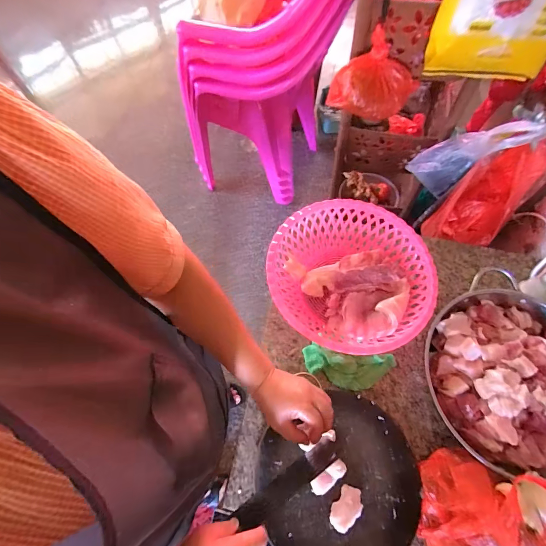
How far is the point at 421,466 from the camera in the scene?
51.9cm

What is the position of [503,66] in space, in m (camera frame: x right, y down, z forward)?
(0.432, -0.388, 0.595)

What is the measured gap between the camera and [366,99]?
67.2 cm

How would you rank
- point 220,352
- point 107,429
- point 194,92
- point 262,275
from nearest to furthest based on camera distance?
1. point 107,429
2. point 220,352
3. point 194,92
4. point 262,275

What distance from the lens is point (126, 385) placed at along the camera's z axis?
244 millimetres

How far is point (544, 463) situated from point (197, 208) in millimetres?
1530

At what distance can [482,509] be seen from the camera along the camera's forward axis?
1.465ft

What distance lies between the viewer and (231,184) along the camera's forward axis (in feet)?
5.508

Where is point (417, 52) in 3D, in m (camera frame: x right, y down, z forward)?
(0.313, -0.478, 0.686)

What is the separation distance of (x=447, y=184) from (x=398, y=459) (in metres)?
0.656

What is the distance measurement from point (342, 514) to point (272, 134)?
129.7 centimetres

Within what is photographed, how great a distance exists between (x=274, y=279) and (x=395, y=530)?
42.8 centimetres

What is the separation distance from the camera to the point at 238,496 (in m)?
0.524

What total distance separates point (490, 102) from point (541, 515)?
124.9cm

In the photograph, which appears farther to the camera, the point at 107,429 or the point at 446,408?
the point at 446,408

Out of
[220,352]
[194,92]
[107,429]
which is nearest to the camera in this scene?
[107,429]

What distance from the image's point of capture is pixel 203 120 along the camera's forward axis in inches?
52.63

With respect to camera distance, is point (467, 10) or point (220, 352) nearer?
point (220, 352)

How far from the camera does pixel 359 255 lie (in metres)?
0.648

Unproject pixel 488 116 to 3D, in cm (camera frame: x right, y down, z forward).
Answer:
(80.3, -58.3, 118.3)

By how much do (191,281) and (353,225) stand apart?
400 mm

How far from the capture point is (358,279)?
0.609 meters

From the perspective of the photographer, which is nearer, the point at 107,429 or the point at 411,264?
the point at 107,429
